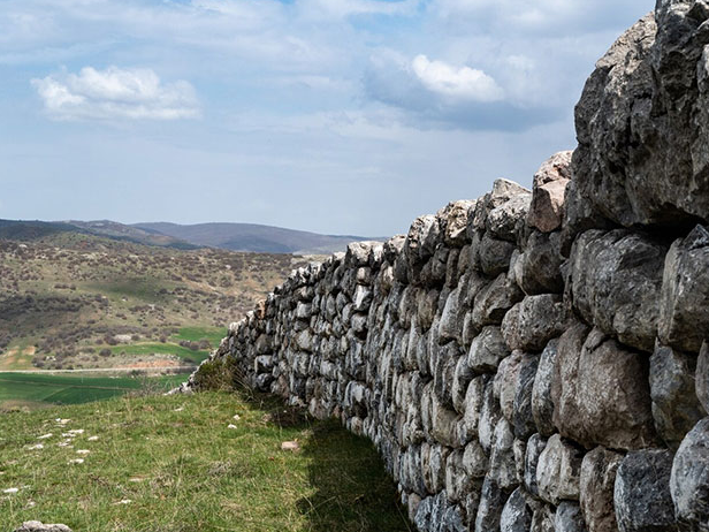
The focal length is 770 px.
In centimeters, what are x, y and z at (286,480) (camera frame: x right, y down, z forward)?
(-59, 186, 668)

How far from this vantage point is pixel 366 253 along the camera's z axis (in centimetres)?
880

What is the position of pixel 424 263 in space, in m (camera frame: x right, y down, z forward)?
(0.56, -0.02, 6.21)

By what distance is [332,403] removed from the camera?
967cm

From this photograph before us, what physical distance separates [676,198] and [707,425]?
2.14 feet

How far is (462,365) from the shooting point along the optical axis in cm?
462

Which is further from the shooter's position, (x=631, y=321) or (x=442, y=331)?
(x=442, y=331)

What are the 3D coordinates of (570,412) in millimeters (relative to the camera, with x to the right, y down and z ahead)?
(811, 551, 2881)

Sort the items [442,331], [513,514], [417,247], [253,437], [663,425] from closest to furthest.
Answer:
[663,425] < [513,514] < [442,331] < [417,247] < [253,437]

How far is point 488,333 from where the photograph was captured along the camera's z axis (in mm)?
4210

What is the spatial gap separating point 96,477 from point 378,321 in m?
3.06

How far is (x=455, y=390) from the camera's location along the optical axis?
15.5 ft

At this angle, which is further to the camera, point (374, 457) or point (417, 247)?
point (374, 457)

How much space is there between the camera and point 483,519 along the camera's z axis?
391 centimetres

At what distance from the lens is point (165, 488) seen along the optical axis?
661 cm

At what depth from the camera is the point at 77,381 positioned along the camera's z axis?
92.2 ft

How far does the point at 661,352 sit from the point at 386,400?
16.0 feet

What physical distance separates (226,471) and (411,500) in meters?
2.07

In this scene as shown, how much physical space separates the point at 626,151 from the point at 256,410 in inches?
357

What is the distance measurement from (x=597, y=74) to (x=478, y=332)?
1904mm

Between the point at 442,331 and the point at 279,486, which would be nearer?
the point at 442,331

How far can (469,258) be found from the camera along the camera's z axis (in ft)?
15.9

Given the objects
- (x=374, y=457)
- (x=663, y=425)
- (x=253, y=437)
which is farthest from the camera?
(x=253, y=437)
